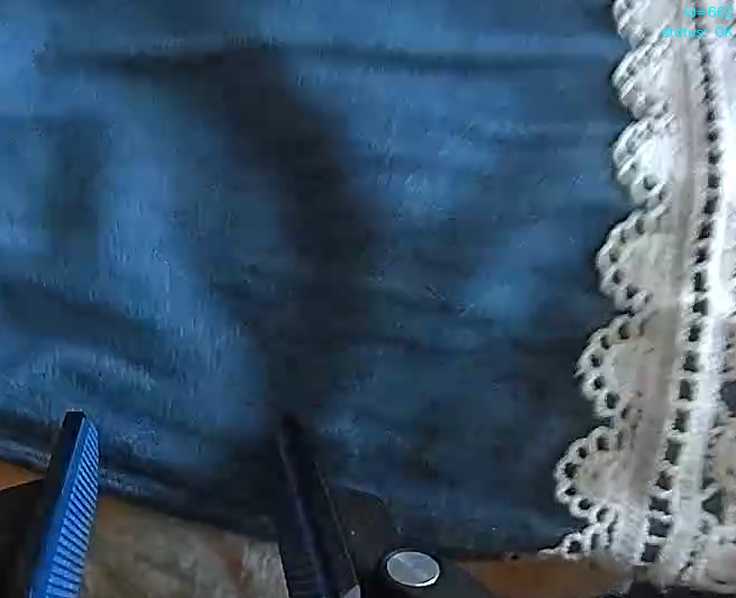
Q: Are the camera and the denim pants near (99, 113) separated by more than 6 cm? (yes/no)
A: yes
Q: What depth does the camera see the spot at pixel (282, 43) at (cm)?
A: 13.8 cm
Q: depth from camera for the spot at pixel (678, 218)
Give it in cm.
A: 12.4 cm
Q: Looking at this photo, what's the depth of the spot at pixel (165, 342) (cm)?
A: 12.4 cm
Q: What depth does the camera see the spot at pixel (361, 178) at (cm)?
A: 12.8 cm
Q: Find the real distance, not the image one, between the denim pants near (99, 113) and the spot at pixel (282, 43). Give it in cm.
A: 4.2 cm
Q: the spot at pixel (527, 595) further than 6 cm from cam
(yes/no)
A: yes
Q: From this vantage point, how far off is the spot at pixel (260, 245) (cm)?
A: 12.6 cm
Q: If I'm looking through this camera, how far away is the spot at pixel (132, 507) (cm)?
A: 13.4 cm
